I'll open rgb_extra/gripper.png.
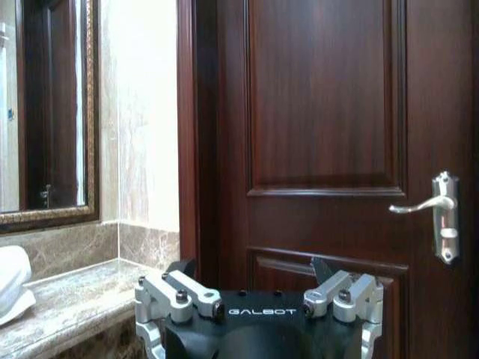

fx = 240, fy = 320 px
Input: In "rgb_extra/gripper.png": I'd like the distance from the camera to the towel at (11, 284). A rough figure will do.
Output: Around 55 cm.
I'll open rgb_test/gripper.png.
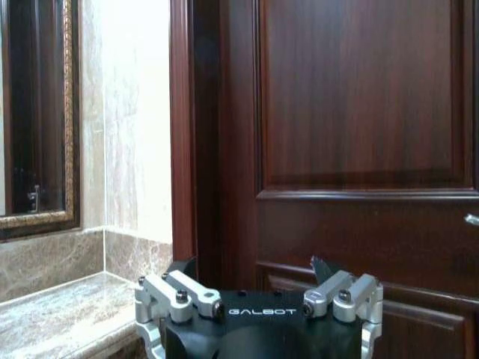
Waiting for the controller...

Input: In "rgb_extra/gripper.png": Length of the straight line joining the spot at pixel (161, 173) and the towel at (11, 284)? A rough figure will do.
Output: Around 44 cm.
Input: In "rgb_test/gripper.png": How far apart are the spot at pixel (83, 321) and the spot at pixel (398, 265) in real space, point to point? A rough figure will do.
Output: Around 67 cm.
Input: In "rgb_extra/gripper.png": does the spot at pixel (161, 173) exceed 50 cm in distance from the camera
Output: Yes.
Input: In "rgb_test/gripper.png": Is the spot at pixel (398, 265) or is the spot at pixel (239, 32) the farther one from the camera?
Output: The spot at pixel (239, 32).
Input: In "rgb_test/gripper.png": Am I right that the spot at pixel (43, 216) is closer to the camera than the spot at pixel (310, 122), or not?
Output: No.
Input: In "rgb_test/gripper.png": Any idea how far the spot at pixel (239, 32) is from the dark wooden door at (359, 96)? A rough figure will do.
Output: Around 34 cm.
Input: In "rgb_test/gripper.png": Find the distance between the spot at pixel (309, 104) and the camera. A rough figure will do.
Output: Around 54 cm.
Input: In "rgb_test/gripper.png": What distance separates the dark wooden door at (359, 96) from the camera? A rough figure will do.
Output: Around 48 cm.
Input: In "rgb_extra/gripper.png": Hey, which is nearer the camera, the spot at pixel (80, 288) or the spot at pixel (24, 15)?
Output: The spot at pixel (80, 288).
